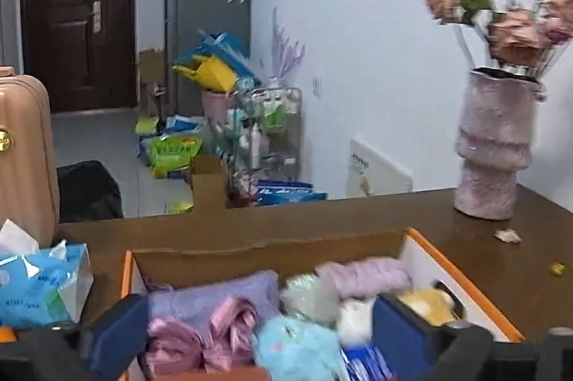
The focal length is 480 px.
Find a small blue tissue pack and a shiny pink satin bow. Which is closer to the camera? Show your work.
Small blue tissue pack: at (20, 284), depth ≈ 44.2 cm
Shiny pink satin bow: at (176, 350), depth ≈ 38.9 cm
Depths: 38.9 < 44.2
Closer: shiny pink satin bow
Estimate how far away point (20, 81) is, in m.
0.532
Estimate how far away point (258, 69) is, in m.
2.817
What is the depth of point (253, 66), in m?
2.877
